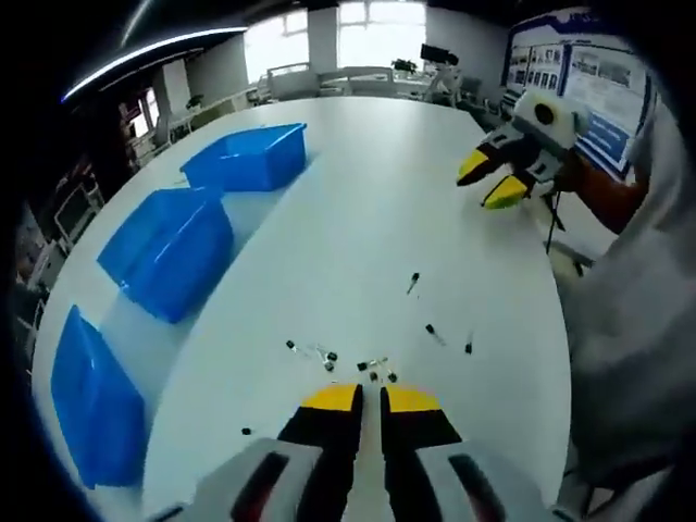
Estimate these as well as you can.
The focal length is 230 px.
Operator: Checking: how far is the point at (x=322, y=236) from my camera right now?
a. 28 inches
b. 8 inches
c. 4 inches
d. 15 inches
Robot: b. 8 inches
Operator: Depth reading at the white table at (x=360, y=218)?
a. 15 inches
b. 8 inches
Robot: b. 8 inches
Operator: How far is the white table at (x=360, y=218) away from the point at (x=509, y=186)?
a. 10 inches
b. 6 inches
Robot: b. 6 inches
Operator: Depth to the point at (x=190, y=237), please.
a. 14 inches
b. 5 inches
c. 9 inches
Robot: b. 5 inches
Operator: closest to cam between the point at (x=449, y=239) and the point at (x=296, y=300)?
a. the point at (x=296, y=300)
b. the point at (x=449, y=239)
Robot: a. the point at (x=296, y=300)
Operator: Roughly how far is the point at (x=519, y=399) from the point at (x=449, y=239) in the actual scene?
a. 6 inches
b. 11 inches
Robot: a. 6 inches
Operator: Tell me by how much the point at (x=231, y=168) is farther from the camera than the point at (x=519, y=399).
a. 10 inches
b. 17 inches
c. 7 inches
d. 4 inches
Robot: d. 4 inches
